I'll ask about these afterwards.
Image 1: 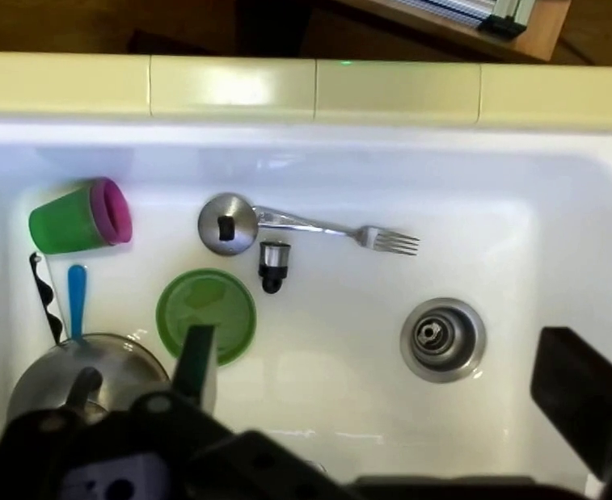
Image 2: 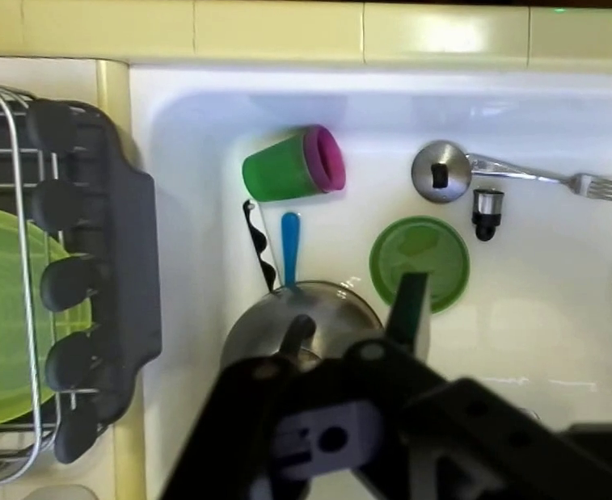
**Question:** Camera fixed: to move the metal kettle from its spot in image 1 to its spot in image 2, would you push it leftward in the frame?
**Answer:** No

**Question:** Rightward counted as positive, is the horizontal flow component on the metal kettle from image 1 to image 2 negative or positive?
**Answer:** Positive

